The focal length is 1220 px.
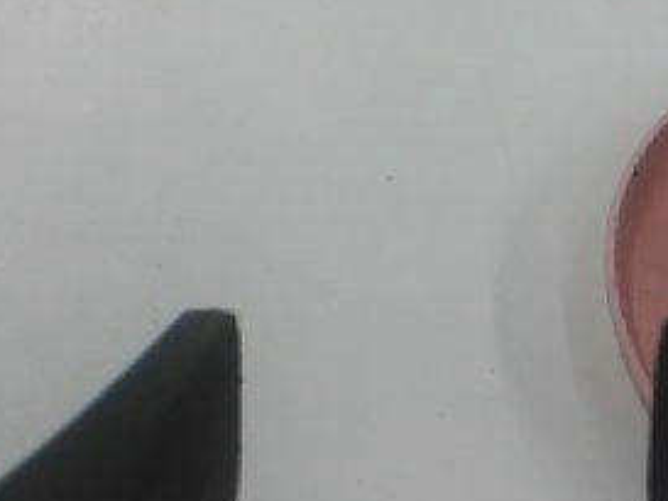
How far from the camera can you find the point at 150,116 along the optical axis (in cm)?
48.2

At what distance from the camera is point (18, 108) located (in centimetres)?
49.2

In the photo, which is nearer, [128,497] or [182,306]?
[128,497]

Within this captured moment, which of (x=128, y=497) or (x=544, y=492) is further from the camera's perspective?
(x=544, y=492)

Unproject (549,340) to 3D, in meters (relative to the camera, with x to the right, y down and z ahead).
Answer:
(0.071, 0.030, 0.406)

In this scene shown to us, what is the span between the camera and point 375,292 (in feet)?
1.395

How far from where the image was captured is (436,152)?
0.456 metres

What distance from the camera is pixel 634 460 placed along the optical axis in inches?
14.91

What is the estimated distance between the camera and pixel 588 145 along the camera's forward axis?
45.1 cm

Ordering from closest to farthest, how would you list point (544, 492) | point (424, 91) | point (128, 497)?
point (128, 497) → point (544, 492) → point (424, 91)

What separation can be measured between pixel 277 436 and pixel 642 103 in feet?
0.609

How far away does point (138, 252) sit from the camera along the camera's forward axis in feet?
1.463

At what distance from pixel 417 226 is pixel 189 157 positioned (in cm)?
9.3

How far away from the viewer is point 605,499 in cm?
37.4

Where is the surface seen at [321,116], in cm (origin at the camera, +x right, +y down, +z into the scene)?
(-0.5, -5.2, 47.3)

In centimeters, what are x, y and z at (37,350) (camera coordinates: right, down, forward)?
(-9.7, 3.2, 42.8)

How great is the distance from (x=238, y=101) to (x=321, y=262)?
8.6 centimetres

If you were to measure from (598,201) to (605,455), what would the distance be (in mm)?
97

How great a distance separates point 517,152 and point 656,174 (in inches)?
2.35

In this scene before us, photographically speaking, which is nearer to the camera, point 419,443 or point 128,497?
point 128,497

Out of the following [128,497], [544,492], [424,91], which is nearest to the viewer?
[128,497]

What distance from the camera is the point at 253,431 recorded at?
15.80 inches

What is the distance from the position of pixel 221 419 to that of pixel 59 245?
351 millimetres
